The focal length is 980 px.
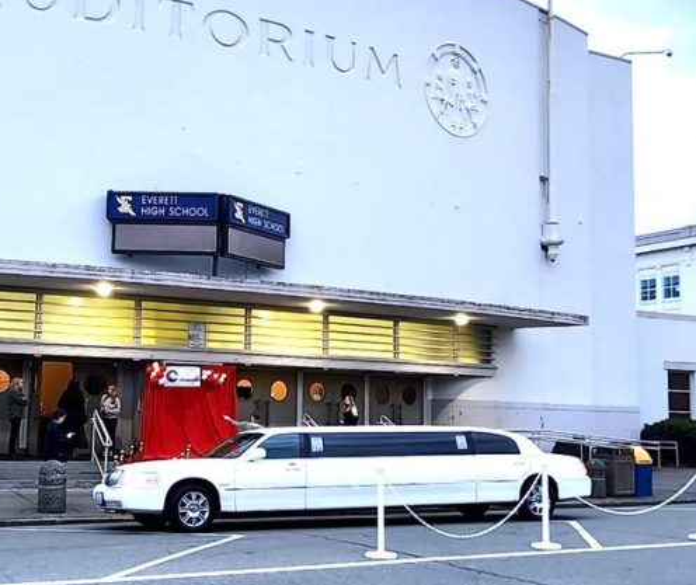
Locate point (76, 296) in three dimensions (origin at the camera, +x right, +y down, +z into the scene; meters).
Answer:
(-5.83, 0.09, 20.56)

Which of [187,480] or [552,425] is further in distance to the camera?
[552,425]

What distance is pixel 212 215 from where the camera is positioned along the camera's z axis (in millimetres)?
20747

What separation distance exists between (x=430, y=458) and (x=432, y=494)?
0.53 metres

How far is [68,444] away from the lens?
20.2 m

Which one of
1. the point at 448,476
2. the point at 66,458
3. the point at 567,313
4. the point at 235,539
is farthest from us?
the point at 567,313

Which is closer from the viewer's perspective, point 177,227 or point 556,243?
point 177,227

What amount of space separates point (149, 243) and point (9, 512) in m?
7.39

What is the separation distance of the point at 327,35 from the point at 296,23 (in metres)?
0.90

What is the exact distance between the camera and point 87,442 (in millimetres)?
21831

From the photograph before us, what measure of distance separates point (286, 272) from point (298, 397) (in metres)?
3.67

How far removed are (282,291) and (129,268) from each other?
330cm

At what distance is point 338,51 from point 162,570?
17285 millimetres

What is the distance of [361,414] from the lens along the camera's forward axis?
2575cm

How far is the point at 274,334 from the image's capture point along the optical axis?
23094 mm

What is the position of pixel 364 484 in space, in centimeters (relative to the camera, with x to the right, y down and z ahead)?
(22, 274, 1403)

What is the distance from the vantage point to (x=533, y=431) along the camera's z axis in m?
27.1

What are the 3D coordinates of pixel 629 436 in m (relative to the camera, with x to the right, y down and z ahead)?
(8.08, 4.20, 29.44)

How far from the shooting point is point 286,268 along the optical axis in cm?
2285

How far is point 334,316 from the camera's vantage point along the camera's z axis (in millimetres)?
24026

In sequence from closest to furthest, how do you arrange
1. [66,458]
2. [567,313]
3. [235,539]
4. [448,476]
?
[235,539] → [448,476] → [66,458] → [567,313]

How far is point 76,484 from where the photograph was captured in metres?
18.9
